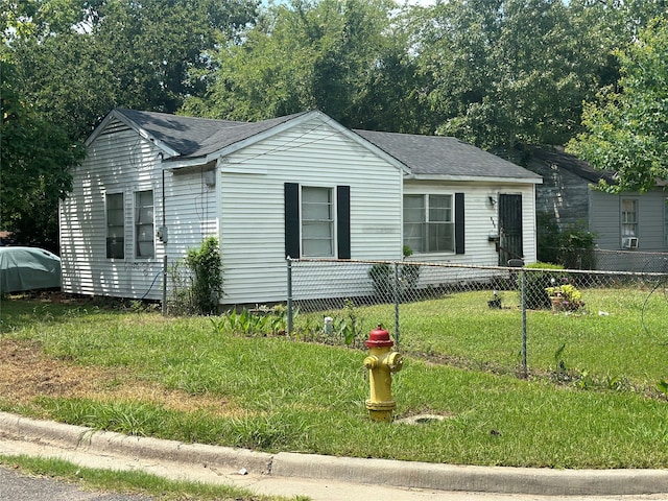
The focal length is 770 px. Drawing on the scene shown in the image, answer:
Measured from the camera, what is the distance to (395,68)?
1256 inches

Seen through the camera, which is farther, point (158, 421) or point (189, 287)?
point (189, 287)

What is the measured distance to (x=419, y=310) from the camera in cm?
1295

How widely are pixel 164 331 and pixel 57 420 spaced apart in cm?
450

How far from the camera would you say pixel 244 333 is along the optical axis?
36.2ft

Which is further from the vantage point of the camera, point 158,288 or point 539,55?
point 539,55

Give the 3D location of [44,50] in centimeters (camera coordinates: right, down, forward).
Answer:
(-910, -628, 2425)

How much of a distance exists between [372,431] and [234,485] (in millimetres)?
1239

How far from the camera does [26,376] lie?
846 cm

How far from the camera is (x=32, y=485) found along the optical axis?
5.32m

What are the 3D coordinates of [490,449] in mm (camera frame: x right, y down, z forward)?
(1127, 1436, 5578)

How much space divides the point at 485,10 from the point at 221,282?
16751 mm

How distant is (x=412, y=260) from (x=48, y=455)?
12741mm

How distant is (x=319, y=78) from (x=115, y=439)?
24607 mm

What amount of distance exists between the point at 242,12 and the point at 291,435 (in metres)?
43.4

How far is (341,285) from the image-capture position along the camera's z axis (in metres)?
16.3

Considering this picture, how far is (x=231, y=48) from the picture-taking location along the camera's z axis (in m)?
35.6

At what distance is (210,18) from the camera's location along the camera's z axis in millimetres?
45125

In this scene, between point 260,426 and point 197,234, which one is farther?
point 197,234

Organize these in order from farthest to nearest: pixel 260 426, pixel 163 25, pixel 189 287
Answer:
pixel 163 25
pixel 189 287
pixel 260 426

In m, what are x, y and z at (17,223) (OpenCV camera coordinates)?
(-9.71, -0.82, 23.67)

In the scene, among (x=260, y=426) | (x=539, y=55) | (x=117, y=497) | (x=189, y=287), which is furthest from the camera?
(x=539, y=55)

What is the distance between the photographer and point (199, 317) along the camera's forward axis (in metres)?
13.8
